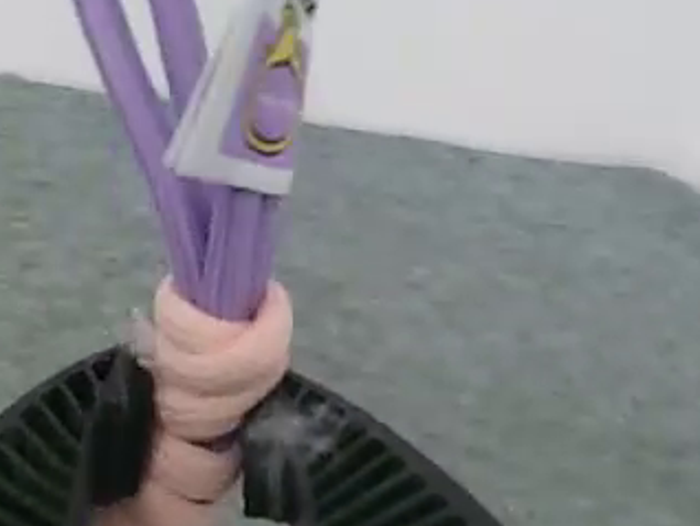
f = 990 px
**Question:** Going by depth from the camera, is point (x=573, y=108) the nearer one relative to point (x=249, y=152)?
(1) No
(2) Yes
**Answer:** 1

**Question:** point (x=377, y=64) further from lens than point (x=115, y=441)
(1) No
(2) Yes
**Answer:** 2

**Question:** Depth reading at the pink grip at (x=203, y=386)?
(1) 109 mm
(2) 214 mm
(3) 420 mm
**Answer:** 1

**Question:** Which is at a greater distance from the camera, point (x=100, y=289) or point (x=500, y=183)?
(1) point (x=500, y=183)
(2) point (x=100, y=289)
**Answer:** 1

